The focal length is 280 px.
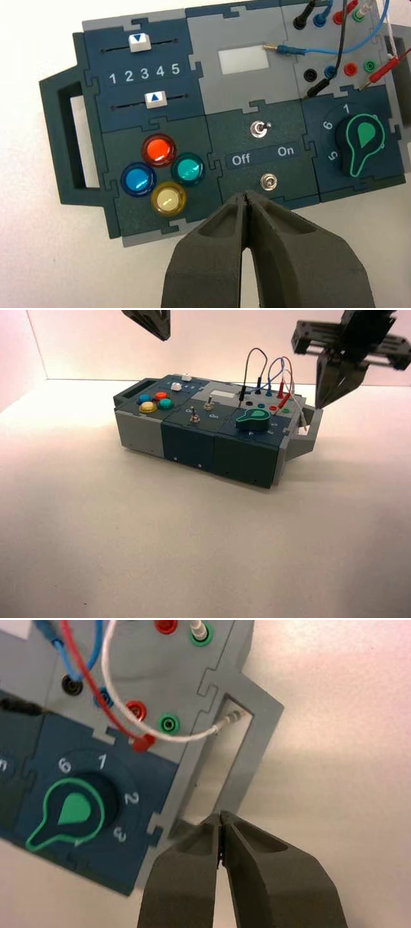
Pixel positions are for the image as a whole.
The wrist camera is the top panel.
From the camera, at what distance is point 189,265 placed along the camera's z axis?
7.2 cm

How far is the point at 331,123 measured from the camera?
28.1 centimetres

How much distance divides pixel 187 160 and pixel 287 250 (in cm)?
19.2

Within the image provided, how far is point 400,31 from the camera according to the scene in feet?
0.95

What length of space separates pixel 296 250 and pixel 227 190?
0.646 feet

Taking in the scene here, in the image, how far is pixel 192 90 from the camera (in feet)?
0.90

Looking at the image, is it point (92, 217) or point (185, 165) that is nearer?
point (185, 165)

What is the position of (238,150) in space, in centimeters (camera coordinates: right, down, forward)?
(3.3, -0.3, 27.5)

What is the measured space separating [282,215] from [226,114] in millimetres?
185

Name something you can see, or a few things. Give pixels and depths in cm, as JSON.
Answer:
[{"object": "green knob", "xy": [362, 144], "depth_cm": 25.9}, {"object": "top switch", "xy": [259, 130], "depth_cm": 27.2}]

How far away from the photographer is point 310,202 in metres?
0.28

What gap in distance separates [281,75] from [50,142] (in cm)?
23.1

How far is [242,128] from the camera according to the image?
0.905ft

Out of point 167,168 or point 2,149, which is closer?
point 167,168

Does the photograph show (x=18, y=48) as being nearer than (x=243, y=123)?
No

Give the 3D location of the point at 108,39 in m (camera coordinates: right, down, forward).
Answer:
(-0.092, -0.110, 0.273)

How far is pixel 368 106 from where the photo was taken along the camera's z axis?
0.932ft

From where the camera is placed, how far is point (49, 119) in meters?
0.27
